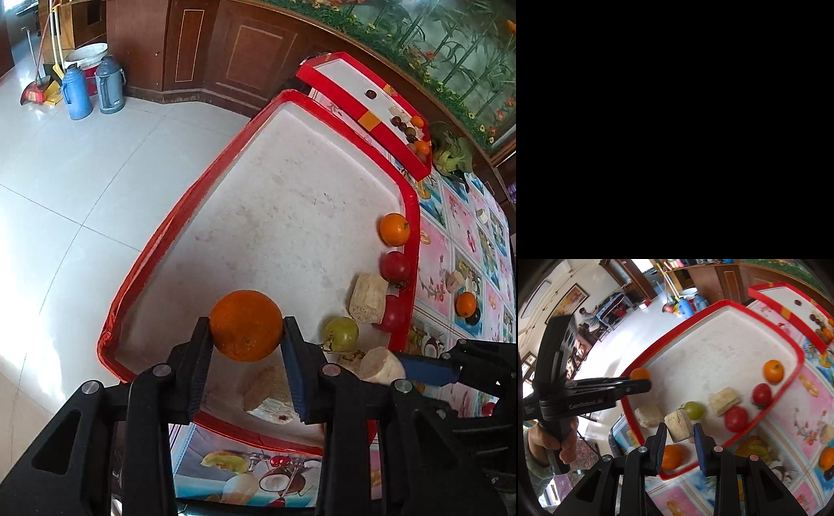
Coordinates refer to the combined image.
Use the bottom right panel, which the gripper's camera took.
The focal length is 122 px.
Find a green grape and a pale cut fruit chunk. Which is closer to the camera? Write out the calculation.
Green grape: at (694, 410), depth ~ 15.3 cm
Pale cut fruit chunk: at (679, 425), depth ~ 10.8 cm
Compare the depths: 10.8 < 15.3
Closer to the camera: pale cut fruit chunk
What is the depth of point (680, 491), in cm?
14.1
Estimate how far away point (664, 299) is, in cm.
221.9
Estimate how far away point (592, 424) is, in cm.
157.6
